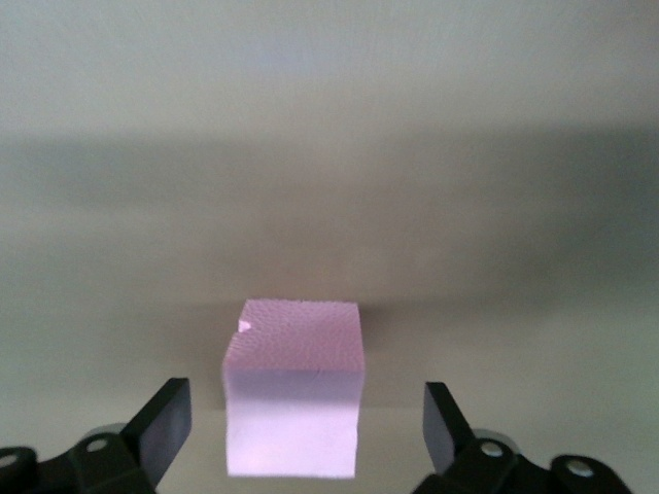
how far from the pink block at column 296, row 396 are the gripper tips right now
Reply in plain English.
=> Looks like 0.3 inches.
